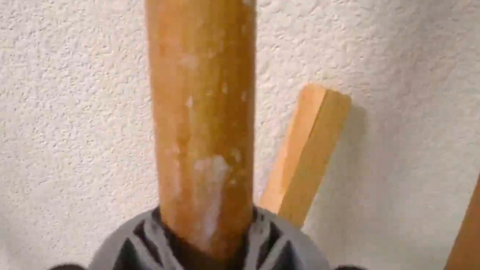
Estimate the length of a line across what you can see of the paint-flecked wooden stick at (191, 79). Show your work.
Physical size: about 2.4 cm
Edge pixels: (150, 80), (254, 79)
Size in pixels = sqrt((254 - 150)^2 + (80 - 79)^2) = 104 px
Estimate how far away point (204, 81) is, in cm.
7.7
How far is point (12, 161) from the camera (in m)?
0.27
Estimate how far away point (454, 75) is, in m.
0.18
